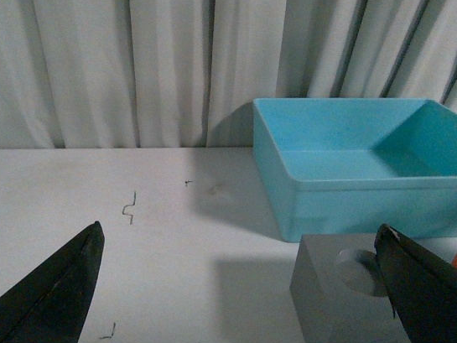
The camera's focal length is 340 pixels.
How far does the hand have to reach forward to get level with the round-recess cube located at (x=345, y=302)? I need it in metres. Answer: 0.087
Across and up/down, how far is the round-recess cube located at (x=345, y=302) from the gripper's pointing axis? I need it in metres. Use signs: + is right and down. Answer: 0.102, 0.154
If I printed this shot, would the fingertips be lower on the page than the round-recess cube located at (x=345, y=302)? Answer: no
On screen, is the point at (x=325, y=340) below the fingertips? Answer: yes
